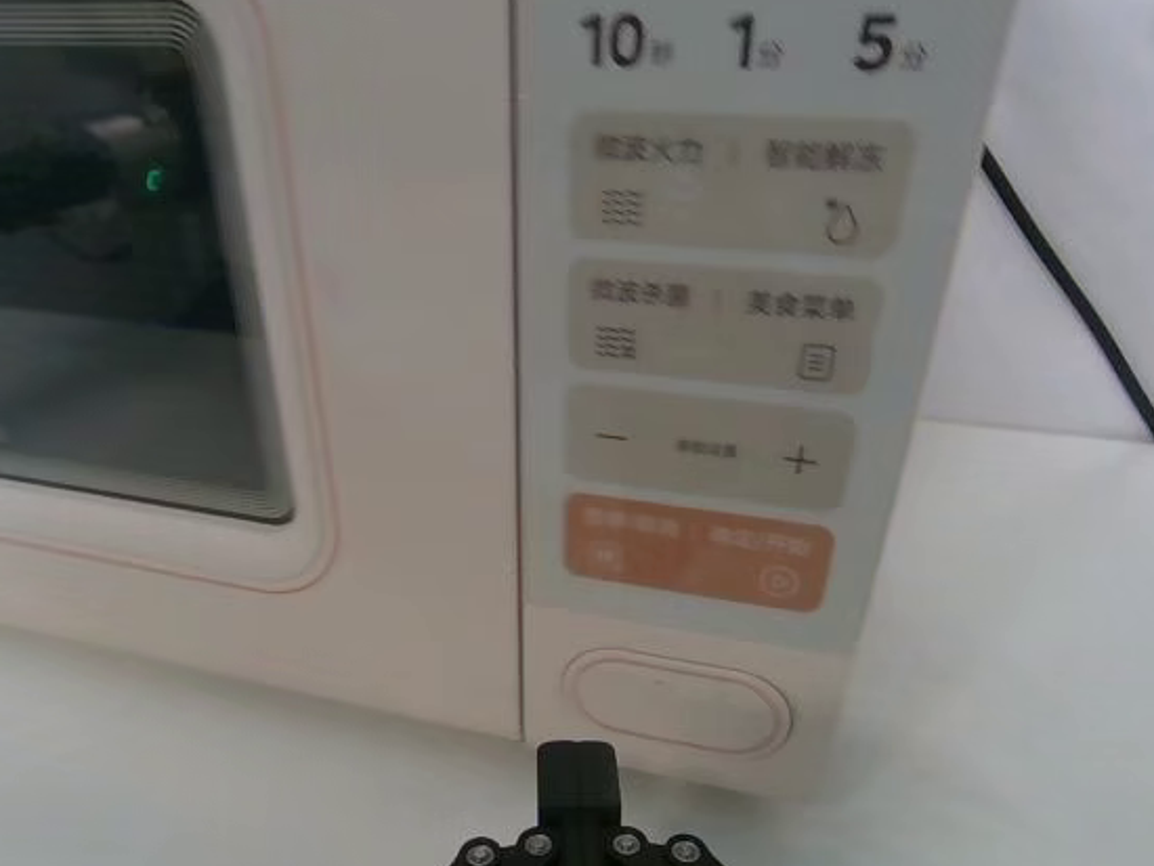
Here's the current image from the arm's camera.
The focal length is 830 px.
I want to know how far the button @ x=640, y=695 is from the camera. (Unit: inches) 8.4 inches.
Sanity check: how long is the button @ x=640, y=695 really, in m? 0.057 metres.
